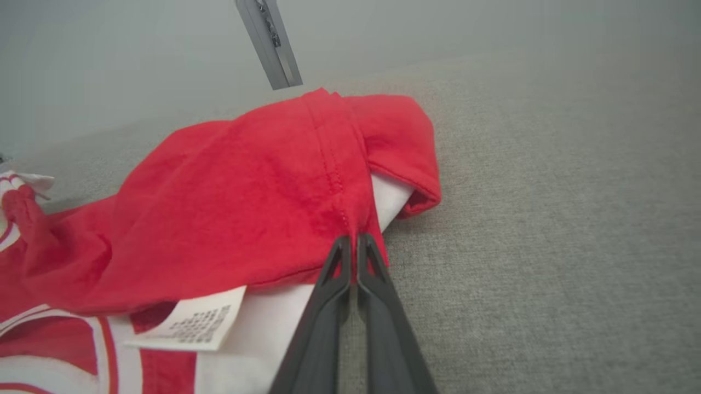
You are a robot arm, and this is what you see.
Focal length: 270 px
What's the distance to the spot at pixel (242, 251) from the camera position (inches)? Close to 4.4 inches.
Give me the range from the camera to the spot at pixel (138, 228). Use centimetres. Somewhere near 11.8 centimetres.
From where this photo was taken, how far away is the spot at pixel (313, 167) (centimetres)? 12.0 centimetres.
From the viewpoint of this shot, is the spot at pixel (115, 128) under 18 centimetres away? no
